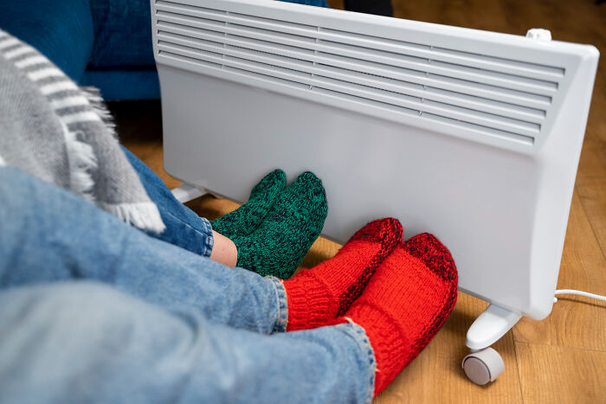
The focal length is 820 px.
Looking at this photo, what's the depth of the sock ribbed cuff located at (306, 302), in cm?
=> 117 centimeters
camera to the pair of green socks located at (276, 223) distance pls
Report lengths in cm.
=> 135 centimeters
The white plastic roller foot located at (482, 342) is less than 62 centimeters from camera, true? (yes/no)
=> No
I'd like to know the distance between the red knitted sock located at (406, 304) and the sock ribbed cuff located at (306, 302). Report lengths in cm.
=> 15 centimeters
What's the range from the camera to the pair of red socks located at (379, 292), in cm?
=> 119 centimeters
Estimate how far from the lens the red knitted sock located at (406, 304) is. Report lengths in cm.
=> 119 centimeters
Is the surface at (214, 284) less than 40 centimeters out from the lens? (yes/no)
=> No
